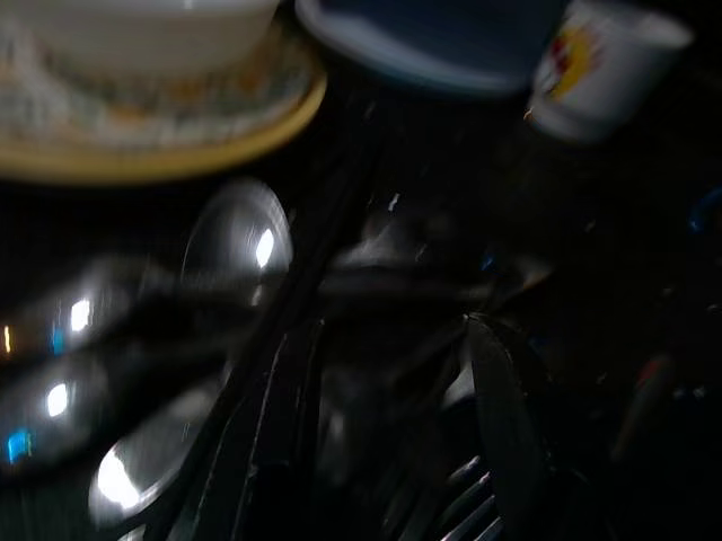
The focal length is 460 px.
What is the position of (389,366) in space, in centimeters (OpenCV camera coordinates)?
(1.0, 3.7, 16.1)

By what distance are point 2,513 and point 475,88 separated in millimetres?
347

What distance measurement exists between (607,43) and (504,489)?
293mm

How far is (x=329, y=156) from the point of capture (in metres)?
0.243

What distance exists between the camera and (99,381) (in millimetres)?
138

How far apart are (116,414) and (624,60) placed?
0.324m

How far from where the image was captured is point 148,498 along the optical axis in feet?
0.410

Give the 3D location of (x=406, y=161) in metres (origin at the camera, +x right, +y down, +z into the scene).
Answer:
(0.026, -0.058, 0.264)

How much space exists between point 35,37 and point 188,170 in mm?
98

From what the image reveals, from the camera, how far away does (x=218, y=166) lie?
0.187 meters

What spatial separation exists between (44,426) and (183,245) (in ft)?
0.241

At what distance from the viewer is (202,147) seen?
0.601 feet

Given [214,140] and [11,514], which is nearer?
[11,514]

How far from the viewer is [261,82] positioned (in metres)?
0.230

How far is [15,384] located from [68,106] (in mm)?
112

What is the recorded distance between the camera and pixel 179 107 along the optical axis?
0.655 feet

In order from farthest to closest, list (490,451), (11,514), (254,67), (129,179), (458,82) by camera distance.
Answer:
(458,82) > (254,67) > (129,179) > (11,514) > (490,451)

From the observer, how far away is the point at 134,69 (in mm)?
194

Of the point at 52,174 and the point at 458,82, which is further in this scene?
the point at 458,82

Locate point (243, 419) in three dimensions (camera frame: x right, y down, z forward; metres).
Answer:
(-0.019, 0.026, 0.074)

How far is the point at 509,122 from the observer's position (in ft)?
1.123

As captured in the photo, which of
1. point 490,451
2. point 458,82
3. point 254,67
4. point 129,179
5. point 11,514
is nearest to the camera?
point 490,451

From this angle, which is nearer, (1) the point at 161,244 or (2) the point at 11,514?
(2) the point at 11,514
